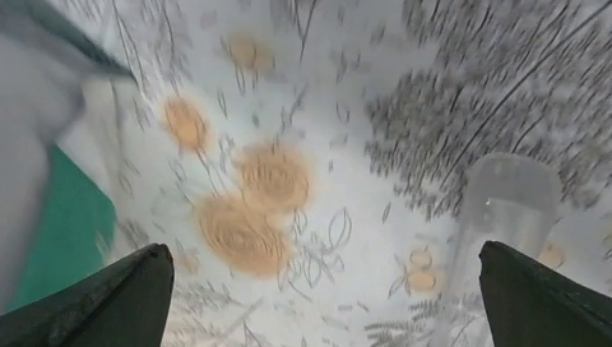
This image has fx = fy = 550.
How far is the surface at 578,23 from where the picture was taken?
13.4cm

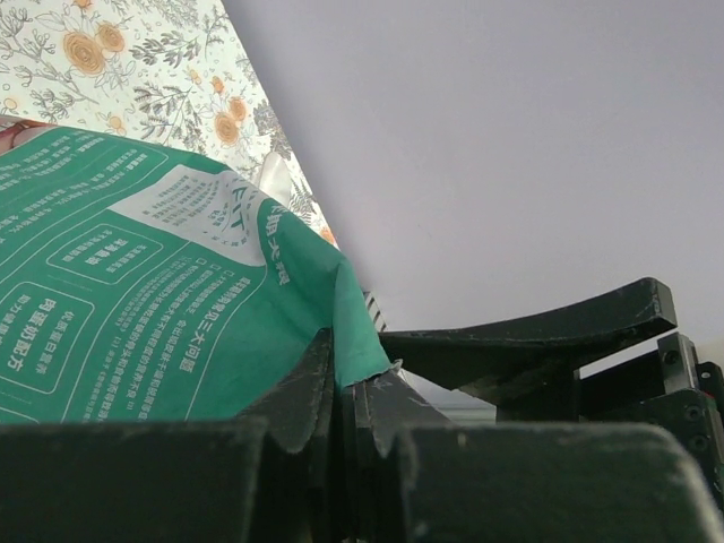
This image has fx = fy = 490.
How far is the surface at 251,93 from where the picture was taken?
66.1cm

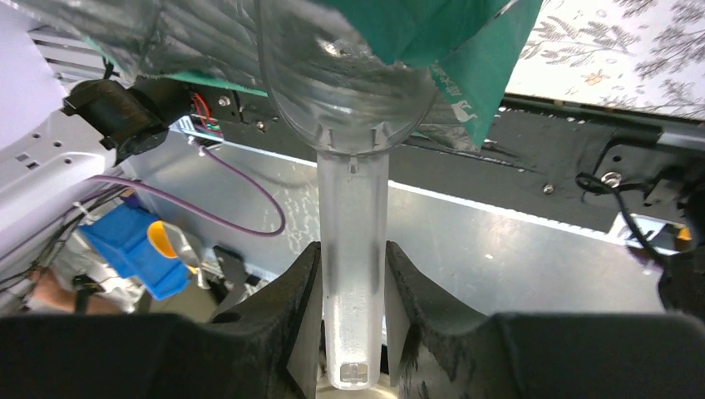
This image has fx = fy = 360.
How far is the surface at 125,343 from where the picture was taken?
3.2cm

